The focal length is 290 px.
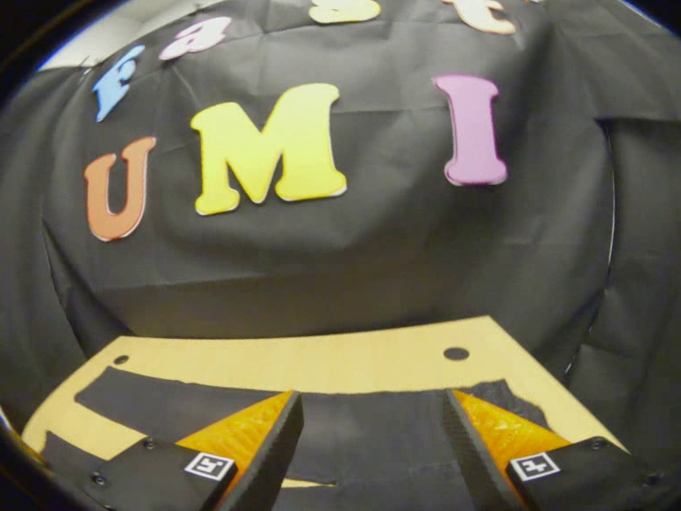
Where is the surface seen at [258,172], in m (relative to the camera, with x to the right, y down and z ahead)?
(-0.185, -0.209, 0.586)

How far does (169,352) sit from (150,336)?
0.123 m

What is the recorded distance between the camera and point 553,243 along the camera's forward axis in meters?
0.607

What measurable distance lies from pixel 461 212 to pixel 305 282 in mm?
405

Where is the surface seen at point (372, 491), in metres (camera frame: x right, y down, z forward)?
(0.026, 0.308, 0.217)

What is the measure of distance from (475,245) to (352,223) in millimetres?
303

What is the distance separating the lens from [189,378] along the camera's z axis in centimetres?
49.8

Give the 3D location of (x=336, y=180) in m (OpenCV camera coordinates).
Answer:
(-0.010, -0.183, 0.589)

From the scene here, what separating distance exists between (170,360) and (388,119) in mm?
835

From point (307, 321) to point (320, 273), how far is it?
0.473 ft

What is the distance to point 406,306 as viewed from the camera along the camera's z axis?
0.660 meters

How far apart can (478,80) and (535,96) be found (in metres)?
0.186

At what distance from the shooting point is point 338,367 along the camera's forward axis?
0.525m

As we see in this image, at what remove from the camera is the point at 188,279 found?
63.2 cm

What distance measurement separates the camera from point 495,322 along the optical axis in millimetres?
617

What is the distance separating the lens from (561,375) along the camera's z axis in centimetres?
69.2

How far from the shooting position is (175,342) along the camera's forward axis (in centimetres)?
68.0

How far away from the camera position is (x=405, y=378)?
1.501ft
